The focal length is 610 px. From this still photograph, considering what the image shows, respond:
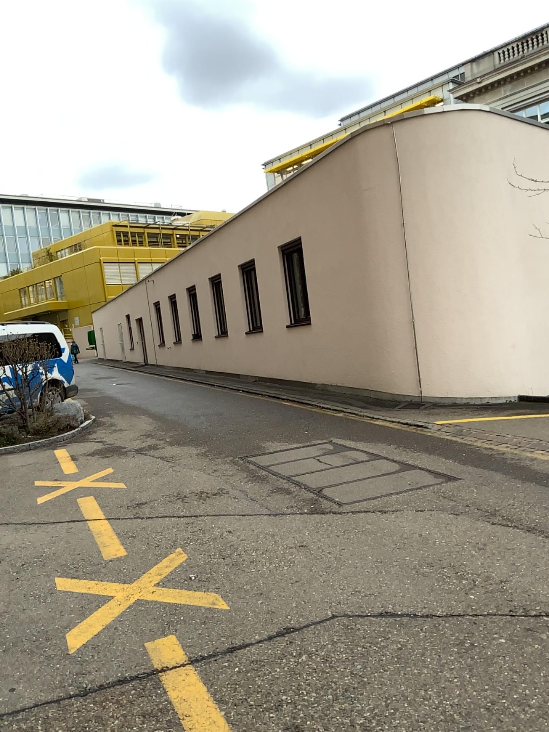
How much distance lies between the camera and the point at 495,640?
2.62 m

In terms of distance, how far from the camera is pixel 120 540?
13.8 feet

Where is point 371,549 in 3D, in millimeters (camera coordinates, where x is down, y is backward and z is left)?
(1176, -3740, -607)

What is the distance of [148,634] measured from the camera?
9.55ft

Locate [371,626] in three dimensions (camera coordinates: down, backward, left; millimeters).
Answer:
(1239, -2805, -455)

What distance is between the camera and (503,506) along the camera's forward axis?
4.29 metres

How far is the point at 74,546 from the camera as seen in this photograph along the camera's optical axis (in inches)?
164

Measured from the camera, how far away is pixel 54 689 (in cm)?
251

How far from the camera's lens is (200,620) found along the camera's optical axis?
9.86 feet

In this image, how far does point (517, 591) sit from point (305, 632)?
3.61 feet

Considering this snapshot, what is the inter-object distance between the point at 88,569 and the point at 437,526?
226 centimetres

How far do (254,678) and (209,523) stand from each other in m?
2.01

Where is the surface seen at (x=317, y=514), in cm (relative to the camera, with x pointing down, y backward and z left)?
(116, -448, -33)

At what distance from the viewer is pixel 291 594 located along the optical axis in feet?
10.5

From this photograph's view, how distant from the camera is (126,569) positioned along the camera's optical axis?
12.3 feet
